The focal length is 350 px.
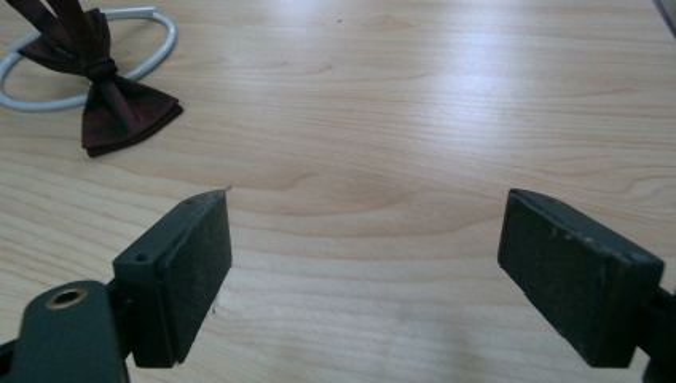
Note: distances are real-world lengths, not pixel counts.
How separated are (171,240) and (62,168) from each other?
178 mm

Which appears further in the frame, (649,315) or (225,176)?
(225,176)

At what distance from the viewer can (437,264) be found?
0.466 ft

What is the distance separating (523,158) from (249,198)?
13.7 centimetres

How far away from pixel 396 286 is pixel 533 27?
0.719 ft

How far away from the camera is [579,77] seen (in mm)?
205

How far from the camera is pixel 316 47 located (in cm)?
25.4

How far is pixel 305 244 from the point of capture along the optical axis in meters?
0.153

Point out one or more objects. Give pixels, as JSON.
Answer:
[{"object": "bow tie", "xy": [110, 102]}]

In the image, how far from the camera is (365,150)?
0.185m

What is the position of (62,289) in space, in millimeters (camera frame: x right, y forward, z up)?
(-49, 61, -18)

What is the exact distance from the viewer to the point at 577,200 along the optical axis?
154mm

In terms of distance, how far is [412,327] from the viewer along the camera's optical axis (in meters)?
0.128

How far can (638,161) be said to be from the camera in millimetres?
164

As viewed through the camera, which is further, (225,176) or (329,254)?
(225,176)

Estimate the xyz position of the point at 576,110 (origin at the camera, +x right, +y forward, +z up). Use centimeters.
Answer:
(13.1, 18.8, 4.4)

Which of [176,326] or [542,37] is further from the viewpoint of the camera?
[542,37]

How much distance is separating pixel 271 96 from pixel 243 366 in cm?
15.7
